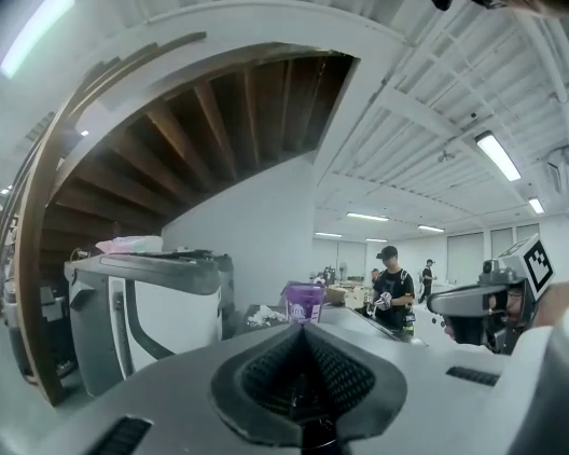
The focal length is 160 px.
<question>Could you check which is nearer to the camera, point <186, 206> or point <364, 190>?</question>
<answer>Point <186, 206></answer>
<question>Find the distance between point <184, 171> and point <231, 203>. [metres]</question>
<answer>0.59 m</answer>
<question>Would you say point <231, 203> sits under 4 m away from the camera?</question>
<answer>Yes</answer>
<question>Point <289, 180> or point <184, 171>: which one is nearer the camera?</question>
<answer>Point <184, 171></answer>
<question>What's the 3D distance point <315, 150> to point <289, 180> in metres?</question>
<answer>0.52 m</answer>
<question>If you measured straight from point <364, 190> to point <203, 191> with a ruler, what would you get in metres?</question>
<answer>2.78 m</answer>
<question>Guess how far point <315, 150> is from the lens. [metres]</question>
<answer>1.94 m</answer>
